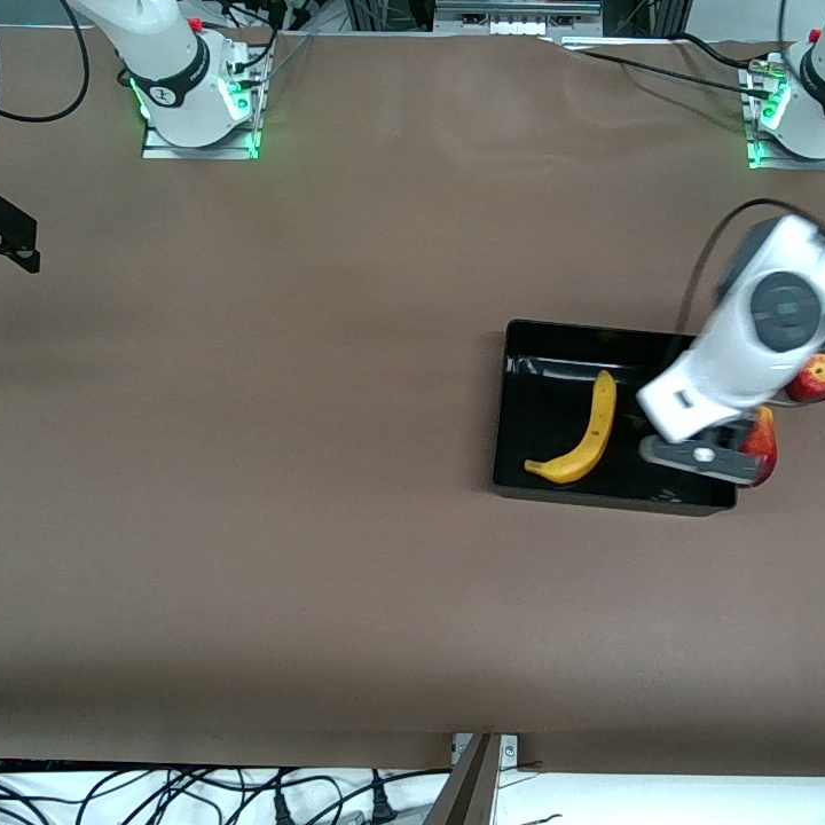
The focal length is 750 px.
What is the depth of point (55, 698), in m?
0.984
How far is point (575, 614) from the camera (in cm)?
101.8
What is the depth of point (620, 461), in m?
1.085
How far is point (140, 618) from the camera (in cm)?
101.6
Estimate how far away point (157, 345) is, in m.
1.147
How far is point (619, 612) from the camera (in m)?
1.019
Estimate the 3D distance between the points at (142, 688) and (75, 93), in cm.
101.2
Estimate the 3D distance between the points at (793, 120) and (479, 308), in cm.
60.5
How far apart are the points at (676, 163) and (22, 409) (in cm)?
109.8
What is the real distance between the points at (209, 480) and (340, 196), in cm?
50.7
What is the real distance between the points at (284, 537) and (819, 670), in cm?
75.0
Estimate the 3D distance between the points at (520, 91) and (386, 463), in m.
0.689
